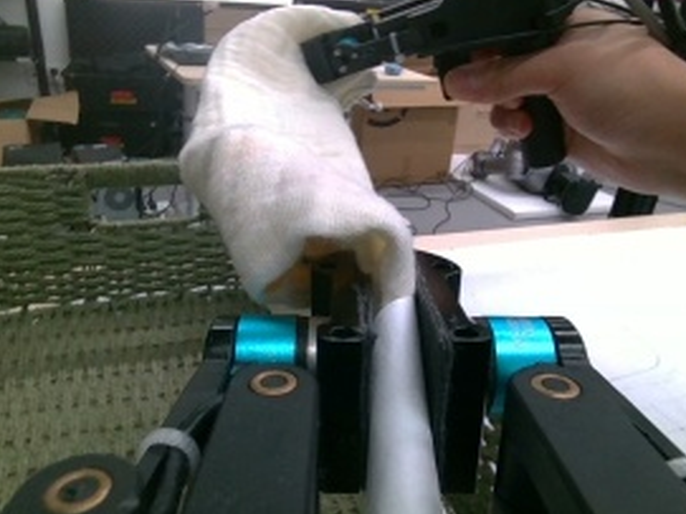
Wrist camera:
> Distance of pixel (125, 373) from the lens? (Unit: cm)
36.9 cm or so.
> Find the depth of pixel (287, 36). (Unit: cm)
Maybe 29.5 cm.
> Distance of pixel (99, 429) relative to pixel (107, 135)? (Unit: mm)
Looks like 2712 mm.
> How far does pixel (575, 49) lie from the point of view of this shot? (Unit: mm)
Roughly 255 mm from the viewpoint.
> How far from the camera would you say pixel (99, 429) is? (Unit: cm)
About 32.4 cm.
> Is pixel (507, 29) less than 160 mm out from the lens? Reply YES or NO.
NO
